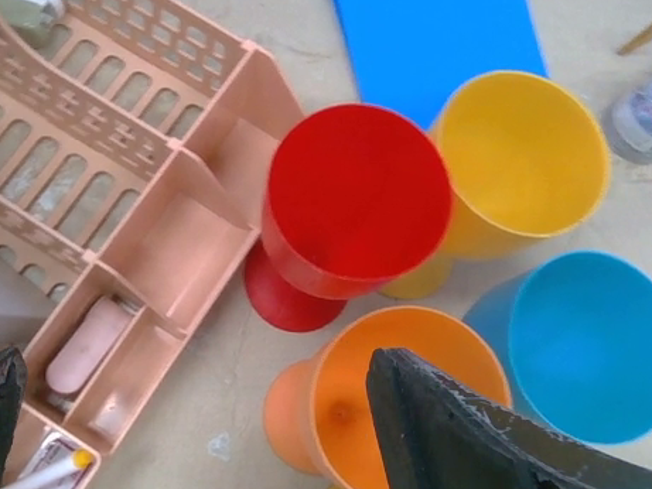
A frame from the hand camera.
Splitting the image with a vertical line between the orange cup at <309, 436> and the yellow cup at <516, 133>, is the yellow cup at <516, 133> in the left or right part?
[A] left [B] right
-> [B]
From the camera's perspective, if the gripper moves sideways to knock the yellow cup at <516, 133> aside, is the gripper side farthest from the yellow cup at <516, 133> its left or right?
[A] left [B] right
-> [A]
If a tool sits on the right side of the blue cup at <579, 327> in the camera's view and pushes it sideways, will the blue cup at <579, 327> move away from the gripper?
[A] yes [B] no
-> [B]
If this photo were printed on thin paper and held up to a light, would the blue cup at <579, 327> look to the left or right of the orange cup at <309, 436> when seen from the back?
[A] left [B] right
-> [A]
